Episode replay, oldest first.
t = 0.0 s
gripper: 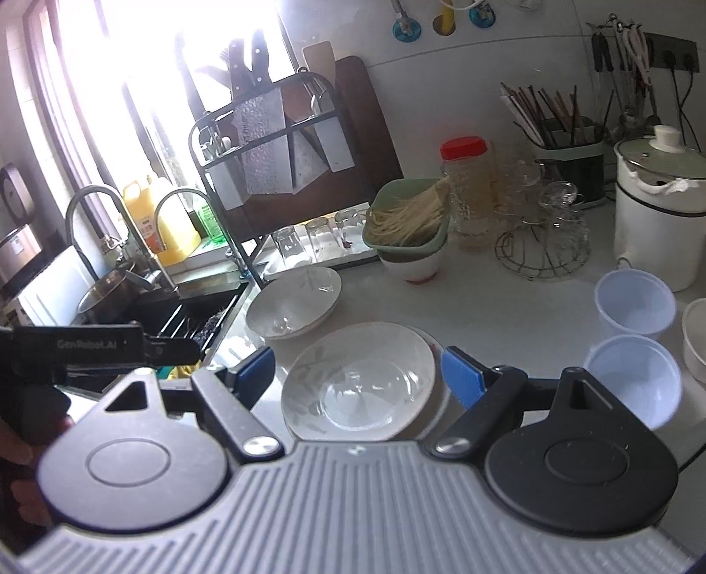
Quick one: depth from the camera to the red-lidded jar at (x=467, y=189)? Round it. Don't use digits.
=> Fifty-two centimetres.
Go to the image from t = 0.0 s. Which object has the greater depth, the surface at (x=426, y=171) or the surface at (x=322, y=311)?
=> The surface at (x=426, y=171).
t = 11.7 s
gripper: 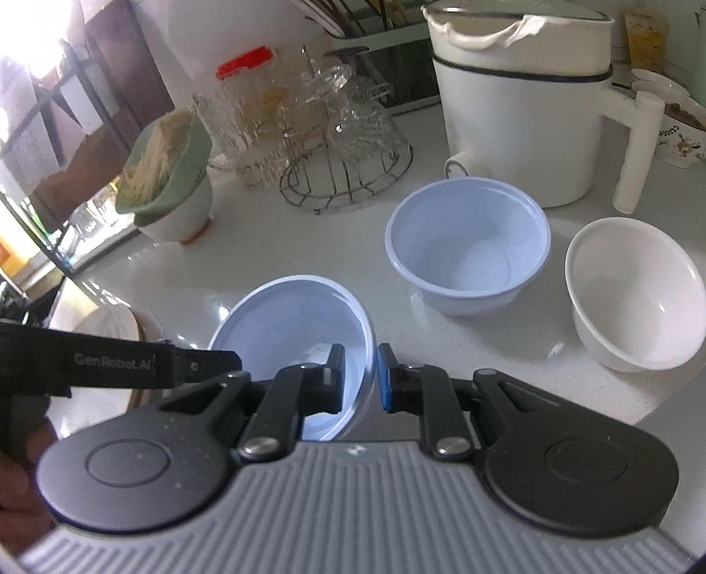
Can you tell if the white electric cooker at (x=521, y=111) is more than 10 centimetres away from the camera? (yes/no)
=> Yes.
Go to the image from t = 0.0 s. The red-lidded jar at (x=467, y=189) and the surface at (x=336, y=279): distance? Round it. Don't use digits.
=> Twenty-seven centimetres.
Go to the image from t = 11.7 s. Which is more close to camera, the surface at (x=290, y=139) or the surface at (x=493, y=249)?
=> The surface at (x=493, y=249).
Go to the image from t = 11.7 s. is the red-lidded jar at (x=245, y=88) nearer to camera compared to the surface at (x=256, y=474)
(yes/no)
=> No.
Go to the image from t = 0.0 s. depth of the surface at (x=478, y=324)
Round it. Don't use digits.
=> Forty-two centimetres.
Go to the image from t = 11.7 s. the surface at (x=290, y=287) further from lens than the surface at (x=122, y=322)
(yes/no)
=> No.
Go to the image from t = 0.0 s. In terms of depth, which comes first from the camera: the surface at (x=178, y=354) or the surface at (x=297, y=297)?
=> The surface at (x=178, y=354).
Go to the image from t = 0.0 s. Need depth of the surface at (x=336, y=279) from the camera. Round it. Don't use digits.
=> Fifty-seven centimetres.
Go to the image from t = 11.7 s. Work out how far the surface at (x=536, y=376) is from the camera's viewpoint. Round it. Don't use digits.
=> Eighteen centimetres.
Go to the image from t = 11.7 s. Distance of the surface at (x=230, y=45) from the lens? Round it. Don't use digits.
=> Forty centimetres.
